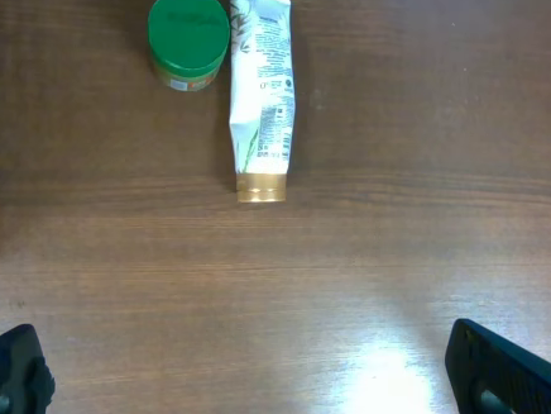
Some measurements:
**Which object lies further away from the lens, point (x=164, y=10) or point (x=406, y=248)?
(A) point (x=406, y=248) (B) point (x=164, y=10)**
A

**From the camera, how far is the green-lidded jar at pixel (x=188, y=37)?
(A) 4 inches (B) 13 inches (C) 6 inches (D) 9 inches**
B

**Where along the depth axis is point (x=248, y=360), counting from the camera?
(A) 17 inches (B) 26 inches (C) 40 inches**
A

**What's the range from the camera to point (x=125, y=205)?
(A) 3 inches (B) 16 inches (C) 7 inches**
B

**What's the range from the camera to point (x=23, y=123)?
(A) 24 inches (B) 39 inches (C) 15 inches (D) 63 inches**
C

